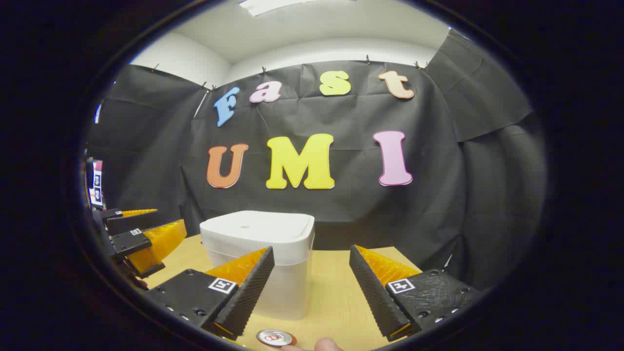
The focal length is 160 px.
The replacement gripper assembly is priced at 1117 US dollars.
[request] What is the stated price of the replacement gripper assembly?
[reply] The stated price of the replacement gripper assembly is 1117 US dollars.
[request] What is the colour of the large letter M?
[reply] The large letter M is yellow.
[request] Measure how far the spot @ x=331, y=292 and pixel x=380, y=156 are from each other.
[reply] Somewhere around 65.5 cm.
[request] quick q: pixel x=362, y=211 farther from cam than pixel x=226, y=93? Yes or no?
[reply] No
[request] What's the distance to pixel x=368, y=146 from the camera position?
[reply] I'd estimate 69.0 cm.
[request] How far is the spot @ x=331, y=292 from where the picture was taken?
[reply] Looks like 36.7 cm.
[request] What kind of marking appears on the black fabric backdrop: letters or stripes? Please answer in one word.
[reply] Letters
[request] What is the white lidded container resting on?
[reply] On the table
